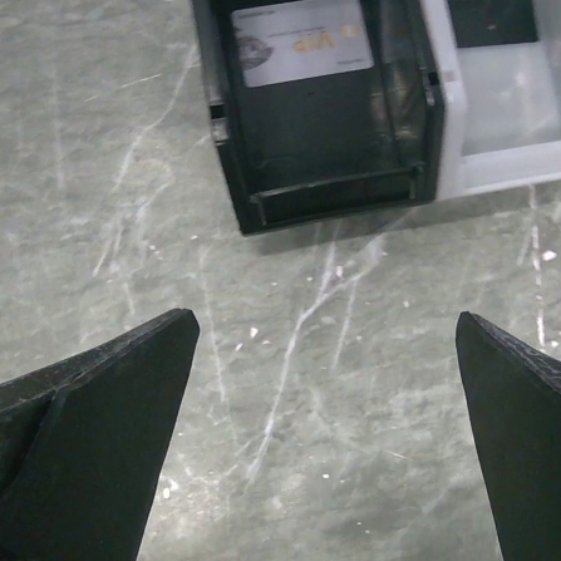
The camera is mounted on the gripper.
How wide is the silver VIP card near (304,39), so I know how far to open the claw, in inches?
Maybe 2.1 inches.
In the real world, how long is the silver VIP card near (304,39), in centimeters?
I'd guess 8.6 centimeters.
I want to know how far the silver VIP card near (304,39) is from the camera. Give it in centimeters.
Close to 32.8 centimeters.
